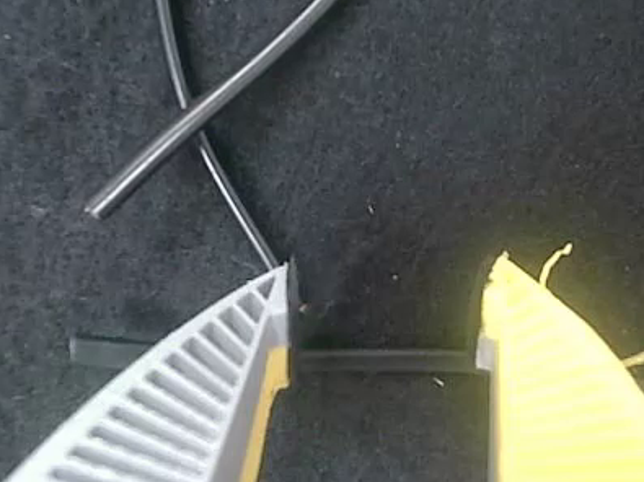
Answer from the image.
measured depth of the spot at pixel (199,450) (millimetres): 90
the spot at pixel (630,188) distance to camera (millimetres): 141
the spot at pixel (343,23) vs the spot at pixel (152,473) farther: spot at pixel (343,23)
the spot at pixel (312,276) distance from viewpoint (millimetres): 144
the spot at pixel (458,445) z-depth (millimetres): 148
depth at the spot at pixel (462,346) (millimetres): 145
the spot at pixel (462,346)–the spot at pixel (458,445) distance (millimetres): 20
